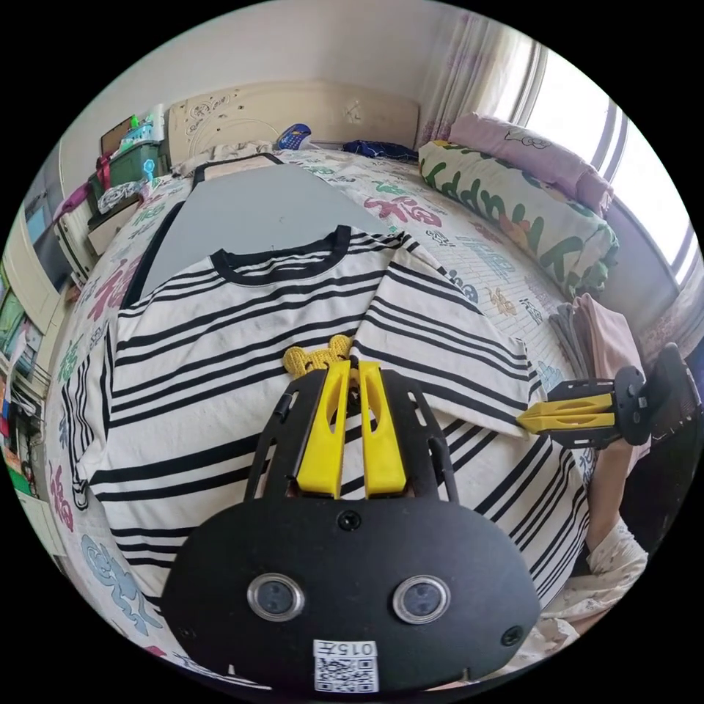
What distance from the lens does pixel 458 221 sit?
683mm

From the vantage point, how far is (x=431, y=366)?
29.1 cm

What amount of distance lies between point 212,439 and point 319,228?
489 millimetres

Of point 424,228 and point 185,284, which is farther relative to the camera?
point 424,228

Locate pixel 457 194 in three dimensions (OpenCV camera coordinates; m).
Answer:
(0.579, -0.947, 0.868)

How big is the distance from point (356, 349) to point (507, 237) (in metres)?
1.10

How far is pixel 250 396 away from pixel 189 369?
0.352ft

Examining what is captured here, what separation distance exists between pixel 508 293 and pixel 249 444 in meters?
0.67

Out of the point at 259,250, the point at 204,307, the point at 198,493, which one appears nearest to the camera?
the point at 198,493

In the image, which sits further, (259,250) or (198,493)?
(259,250)

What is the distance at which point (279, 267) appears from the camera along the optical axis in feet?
1.10

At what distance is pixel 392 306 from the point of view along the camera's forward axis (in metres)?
0.34

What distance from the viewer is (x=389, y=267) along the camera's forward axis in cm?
38.0

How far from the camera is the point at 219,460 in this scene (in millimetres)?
192

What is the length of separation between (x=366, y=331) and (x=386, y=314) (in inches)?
2.02

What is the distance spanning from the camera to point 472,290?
16.76 inches

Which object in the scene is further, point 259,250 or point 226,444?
point 259,250

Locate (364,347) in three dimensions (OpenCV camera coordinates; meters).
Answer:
(0.012, -0.018, 0.286)

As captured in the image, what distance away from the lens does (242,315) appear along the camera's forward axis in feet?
0.94

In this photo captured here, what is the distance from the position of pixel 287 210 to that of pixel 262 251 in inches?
9.41

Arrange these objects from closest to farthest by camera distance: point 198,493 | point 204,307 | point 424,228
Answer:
1. point 198,493
2. point 204,307
3. point 424,228

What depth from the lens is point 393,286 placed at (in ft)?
1.18

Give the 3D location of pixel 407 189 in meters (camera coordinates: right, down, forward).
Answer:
(0.258, -0.861, 0.812)
